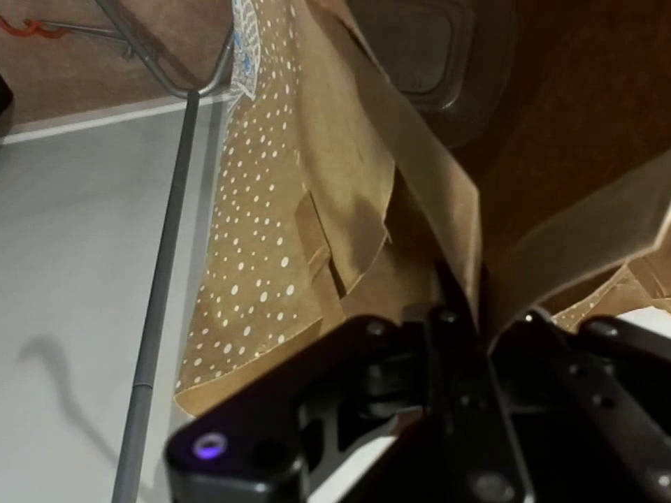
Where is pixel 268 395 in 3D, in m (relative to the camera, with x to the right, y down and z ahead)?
(-0.013, 0.028, 0.099)

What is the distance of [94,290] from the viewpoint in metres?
1.154

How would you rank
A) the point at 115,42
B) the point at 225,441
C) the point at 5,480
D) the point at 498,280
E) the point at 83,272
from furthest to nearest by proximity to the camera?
the point at 115,42
the point at 83,272
the point at 5,480
the point at 498,280
the point at 225,441

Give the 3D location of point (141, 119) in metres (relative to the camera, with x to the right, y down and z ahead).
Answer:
(-0.628, -0.432, 1.714)

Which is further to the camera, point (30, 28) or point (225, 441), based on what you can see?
point (30, 28)

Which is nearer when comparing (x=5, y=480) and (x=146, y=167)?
(x=5, y=480)

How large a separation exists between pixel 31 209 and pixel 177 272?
1.826ft

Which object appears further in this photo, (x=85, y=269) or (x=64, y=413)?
(x=85, y=269)

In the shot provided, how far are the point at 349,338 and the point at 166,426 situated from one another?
2.787ft

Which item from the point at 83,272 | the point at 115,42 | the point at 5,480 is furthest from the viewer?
the point at 115,42

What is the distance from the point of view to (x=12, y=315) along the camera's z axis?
1.125 metres

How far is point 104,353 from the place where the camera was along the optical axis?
1017mm

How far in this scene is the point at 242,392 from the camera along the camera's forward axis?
101 mm

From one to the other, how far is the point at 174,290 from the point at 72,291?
0.804 feet

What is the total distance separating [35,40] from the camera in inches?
60.94

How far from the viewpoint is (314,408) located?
10.0 centimetres

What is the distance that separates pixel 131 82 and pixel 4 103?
36.3 cm

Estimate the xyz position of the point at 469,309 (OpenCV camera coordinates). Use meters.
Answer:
(0.035, 0.015, 0.134)

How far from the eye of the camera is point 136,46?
1506mm

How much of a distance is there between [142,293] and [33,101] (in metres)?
0.945

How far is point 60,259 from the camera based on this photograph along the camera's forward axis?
1.244 metres

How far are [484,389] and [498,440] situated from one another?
16 millimetres

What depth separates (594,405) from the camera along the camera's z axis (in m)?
0.086
